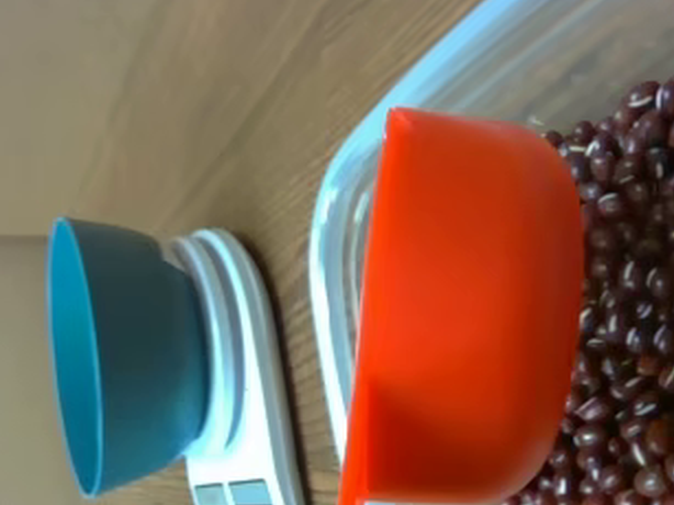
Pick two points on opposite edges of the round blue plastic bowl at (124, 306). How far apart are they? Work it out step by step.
Actual span ~ 13.7 cm
Edge pixels: (116, 228), (142, 474)
Apparent span = sqrt((142 - 116)**2 + (474 - 228)**2) = 247 px
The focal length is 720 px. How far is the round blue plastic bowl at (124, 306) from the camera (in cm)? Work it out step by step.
Depth = focal length * actual span / apparent span = 720 * 13.7 / 247 = 39.9 cm
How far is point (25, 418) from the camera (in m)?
1.117
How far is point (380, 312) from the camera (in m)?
0.091
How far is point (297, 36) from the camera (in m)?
0.367
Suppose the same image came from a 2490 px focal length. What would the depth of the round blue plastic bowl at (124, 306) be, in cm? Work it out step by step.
Depth = focal length * actual span / apparent span = 2490 * 13.7 / 247 = 138.1 cm
